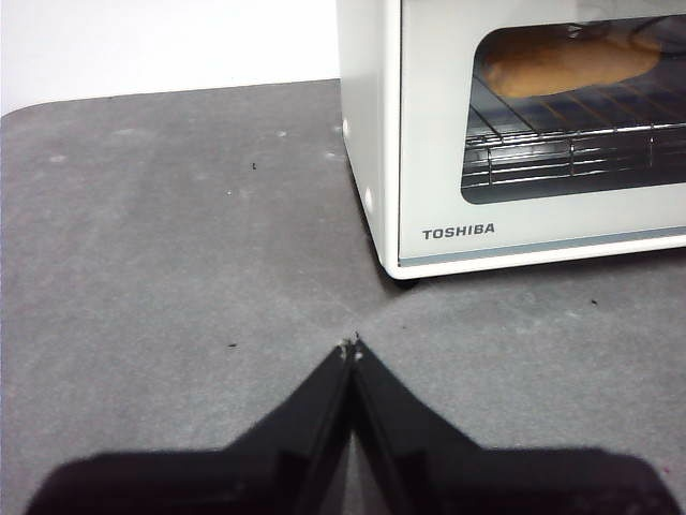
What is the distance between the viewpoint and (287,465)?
60 millimetres

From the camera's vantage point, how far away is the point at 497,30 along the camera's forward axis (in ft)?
0.73

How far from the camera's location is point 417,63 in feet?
0.70

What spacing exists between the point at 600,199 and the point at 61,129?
57.0cm

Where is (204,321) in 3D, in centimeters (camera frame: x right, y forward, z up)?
(-8.9, 29.6, -3.8)

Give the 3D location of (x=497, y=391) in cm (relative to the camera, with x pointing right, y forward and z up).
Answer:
(7.4, 24.6, -6.7)

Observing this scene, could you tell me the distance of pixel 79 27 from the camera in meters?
0.60

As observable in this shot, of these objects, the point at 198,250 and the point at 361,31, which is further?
the point at 198,250

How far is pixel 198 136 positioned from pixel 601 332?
43.3 centimetres

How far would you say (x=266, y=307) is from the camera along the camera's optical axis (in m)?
0.30

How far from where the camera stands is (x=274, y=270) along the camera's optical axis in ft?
1.09

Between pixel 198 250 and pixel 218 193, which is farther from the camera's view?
pixel 218 193

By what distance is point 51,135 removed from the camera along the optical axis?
1.809 feet

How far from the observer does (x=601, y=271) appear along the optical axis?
316mm

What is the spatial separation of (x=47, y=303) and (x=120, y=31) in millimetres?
444

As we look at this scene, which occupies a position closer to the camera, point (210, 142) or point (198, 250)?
point (198, 250)

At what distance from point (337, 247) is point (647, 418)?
21.0 cm

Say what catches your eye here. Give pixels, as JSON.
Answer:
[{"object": "wire rack", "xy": [568, 145]}]
